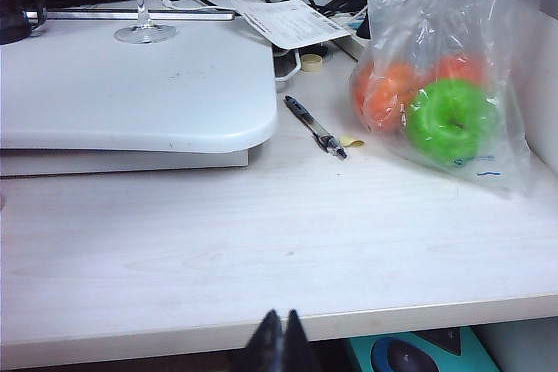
Q1. Robot, how far are your fingertips from the pen near column 315, row 129? I need it in inches. A rough figure will do. Tell me briefly.
A1. That's about 16 inches.

